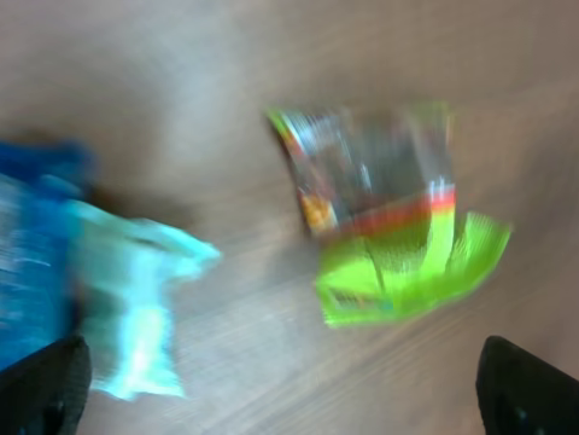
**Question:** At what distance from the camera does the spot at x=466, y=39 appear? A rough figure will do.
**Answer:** The depth is 29 centimeters.

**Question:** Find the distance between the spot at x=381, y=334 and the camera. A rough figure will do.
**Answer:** It's 34 centimeters away.

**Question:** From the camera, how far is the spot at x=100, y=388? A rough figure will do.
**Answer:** I'd estimate 22 centimeters.

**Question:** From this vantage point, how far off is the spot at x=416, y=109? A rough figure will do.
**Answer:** It's about 29 centimeters away.

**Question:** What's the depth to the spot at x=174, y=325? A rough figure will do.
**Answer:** The depth is 27 centimeters.

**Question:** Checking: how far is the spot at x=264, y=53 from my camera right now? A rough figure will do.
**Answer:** It's roughly 25 centimeters from the lens.

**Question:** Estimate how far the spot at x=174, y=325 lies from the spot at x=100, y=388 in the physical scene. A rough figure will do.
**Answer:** Around 6 centimeters.

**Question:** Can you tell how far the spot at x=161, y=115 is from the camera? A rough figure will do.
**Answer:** Depth: 23 centimeters.

